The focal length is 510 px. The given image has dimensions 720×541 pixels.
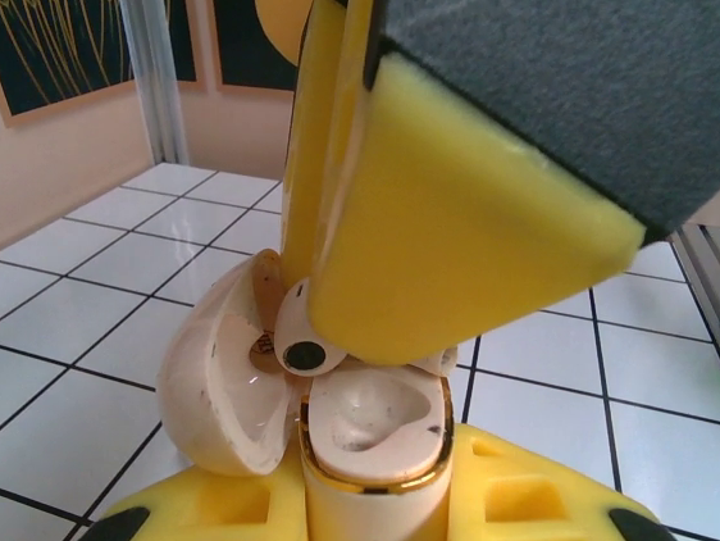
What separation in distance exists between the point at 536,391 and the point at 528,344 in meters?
0.056

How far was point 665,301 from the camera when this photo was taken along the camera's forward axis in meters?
0.490

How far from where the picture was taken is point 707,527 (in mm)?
295

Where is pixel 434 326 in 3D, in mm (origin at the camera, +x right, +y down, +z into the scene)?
(9, 7, 64)

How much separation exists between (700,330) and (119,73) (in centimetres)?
76.8

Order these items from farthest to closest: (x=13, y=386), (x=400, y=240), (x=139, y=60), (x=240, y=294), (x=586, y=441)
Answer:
(x=139, y=60)
(x=13, y=386)
(x=586, y=441)
(x=240, y=294)
(x=400, y=240)

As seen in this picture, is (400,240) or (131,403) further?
(131,403)

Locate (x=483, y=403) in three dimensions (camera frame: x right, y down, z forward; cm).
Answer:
(9.1, 9.8, 37.2)

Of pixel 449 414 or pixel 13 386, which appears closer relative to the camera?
pixel 449 414

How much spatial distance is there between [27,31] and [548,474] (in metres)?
0.704

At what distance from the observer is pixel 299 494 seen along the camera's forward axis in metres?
0.065

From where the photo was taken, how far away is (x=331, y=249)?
6.0 cm

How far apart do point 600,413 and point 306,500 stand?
358 millimetres

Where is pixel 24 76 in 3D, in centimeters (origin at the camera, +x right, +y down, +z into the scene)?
(-38.1, -22.1, 57.2)

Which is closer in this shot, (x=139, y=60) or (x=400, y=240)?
(x=400, y=240)

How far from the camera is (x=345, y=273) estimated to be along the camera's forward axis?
0.200 feet

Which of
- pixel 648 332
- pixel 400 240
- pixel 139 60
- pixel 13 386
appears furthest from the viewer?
pixel 139 60

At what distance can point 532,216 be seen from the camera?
4.9cm

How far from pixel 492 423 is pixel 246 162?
0.582m

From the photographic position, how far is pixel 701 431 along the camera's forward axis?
355 millimetres

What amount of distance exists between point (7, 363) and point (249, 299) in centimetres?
41.2

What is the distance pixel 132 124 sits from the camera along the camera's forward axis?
750 millimetres

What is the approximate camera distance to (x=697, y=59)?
47 millimetres
